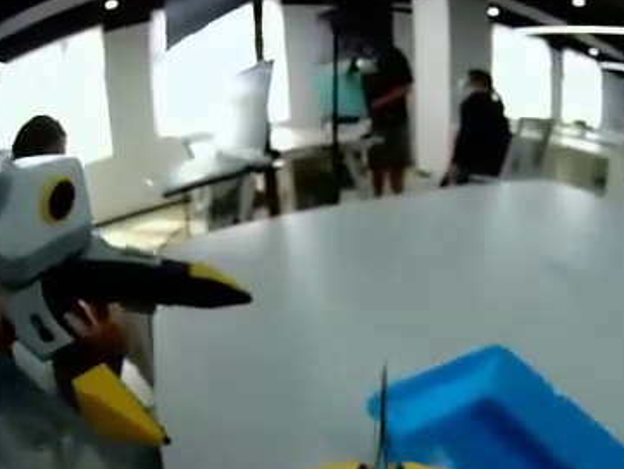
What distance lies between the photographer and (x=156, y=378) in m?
0.345

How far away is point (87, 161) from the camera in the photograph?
3.558 m

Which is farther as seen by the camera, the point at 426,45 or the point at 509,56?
the point at 509,56

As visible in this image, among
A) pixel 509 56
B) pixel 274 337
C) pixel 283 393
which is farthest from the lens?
pixel 509 56

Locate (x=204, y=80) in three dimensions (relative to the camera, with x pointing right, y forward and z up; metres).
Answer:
(-1.246, 3.720, 1.725)

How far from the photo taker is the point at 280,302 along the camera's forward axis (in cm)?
46.8

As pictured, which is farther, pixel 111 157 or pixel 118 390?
pixel 111 157

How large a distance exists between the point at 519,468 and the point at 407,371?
0.144m

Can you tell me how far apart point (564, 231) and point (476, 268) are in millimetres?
288

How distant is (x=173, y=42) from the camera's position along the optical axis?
3.046ft

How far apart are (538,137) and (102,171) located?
161.85 inches

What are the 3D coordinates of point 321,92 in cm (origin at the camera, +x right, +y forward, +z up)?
(3.0, 208.5, 85.4)

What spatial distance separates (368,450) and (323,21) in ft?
6.821

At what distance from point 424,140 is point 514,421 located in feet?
13.567

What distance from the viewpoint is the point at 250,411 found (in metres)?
0.294

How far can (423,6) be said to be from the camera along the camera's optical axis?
3.476 m

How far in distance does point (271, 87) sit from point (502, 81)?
4.572m

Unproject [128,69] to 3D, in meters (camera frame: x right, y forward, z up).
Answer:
(-2.092, 3.413, 1.855)

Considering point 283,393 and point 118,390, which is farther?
point 283,393

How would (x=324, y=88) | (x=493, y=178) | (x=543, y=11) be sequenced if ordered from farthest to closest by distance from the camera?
1. (x=543, y=11)
2. (x=324, y=88)
3. (x=493, y=178)

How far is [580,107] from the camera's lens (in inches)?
179.96

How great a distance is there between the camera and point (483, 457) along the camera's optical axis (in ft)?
0.690

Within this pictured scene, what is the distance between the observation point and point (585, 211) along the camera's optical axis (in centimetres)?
73.9
